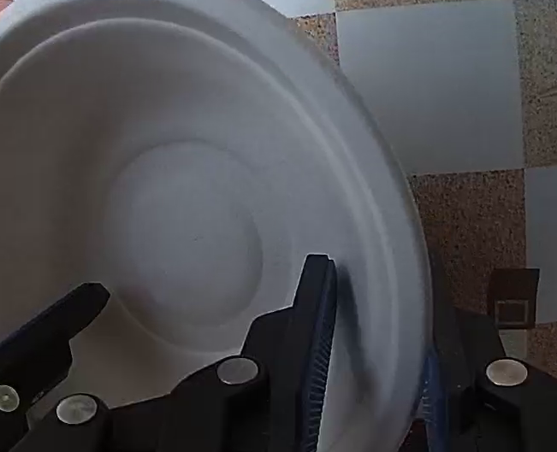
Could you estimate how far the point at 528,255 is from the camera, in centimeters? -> 19.3
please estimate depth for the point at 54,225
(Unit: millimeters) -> 163
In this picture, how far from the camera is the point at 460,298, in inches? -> 8.1
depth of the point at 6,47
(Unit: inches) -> 4.7
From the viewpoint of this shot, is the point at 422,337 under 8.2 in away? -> Yes
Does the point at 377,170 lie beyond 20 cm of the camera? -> No
